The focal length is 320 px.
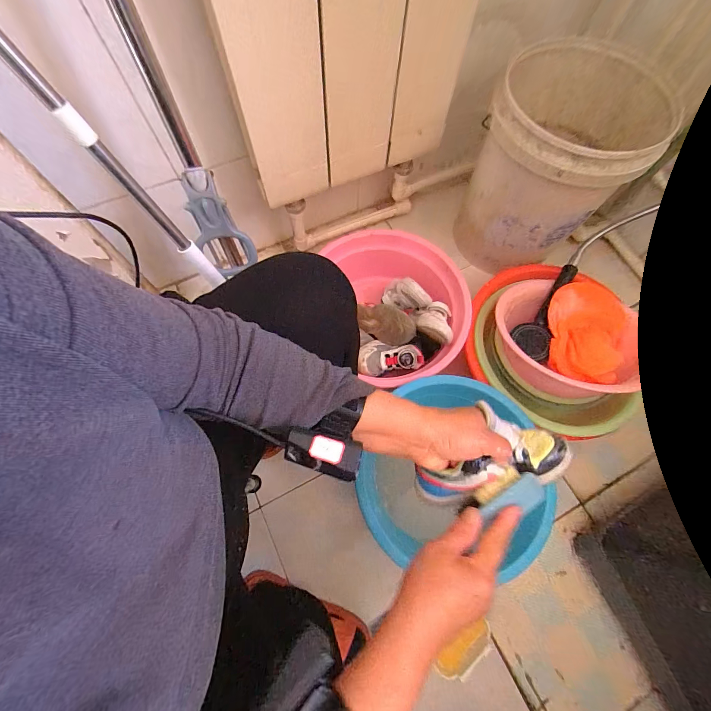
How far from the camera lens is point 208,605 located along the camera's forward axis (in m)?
0.22

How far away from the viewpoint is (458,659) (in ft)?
1.85

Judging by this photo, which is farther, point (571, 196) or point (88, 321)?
point (571, 196)

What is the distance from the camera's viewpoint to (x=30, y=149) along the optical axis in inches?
19.16

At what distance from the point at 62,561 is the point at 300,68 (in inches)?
34.13

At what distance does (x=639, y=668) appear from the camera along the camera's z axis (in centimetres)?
59.2

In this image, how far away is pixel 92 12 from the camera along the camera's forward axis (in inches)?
15.70

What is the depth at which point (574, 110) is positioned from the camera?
0.69 meters

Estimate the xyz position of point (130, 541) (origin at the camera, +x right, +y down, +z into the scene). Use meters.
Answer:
(-0.132, 0.109, 0.189)

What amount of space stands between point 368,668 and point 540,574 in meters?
0.58

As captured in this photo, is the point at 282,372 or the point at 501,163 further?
the point at 501,163

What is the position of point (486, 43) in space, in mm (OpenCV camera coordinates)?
(283, -671, 695)

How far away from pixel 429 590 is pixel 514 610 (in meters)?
0.52

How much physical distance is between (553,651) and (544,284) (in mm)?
716

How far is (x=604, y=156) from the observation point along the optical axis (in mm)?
523

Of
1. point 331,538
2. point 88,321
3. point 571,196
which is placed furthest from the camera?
point 331,538

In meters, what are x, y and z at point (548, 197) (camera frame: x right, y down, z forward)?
(0.357, -0.292, 0.596)

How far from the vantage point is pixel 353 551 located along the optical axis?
0.69 m

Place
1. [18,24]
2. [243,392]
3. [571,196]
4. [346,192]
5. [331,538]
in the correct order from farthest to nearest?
[346,192] > [331,538] > [571,196] > [18,24] > [243,392]

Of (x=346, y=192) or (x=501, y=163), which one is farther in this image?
(x=346, y=192)

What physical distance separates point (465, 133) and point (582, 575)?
1.13 metres

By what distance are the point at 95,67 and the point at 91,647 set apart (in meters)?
0.65

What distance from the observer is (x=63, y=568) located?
0.16m
